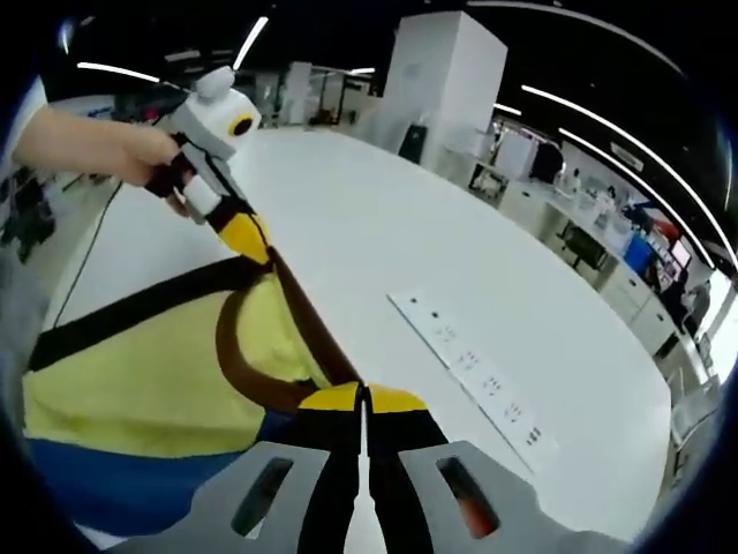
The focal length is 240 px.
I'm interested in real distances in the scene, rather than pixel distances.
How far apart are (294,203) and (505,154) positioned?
2.127 meters

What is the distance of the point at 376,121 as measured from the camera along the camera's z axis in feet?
9.361

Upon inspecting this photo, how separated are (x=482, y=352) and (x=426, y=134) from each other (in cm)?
268.1

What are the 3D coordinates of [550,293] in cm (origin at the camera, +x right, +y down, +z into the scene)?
(38.9, 3.2, 40.3)

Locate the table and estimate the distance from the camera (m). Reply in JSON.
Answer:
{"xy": [381, 232], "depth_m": 0.443}

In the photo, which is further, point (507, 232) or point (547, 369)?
point (507, 232)

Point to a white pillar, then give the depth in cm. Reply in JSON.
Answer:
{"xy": [443, 82], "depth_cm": 188.4}

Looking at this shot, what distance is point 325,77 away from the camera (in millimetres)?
4530

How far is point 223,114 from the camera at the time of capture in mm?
156

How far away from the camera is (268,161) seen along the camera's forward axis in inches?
28.20

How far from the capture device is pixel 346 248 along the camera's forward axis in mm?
382

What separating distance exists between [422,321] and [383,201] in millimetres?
365

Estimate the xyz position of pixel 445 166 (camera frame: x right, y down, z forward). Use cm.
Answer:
(96.6, -132.1, 258.2)

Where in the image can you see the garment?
[150,381]

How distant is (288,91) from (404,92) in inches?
151.66

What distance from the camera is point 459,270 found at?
394 millimetres

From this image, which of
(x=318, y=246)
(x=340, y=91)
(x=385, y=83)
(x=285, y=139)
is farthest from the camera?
(x=340, y=91)

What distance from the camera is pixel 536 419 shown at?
0.194 meters

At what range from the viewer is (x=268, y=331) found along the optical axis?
0.686 ft

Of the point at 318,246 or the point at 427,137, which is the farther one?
the point at 427,137
